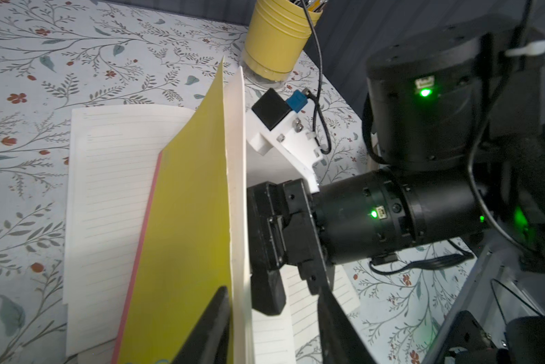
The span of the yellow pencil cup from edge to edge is 10.8 cm.
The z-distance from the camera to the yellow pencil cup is 40.1 cm.
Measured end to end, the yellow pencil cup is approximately 16.3 cm.
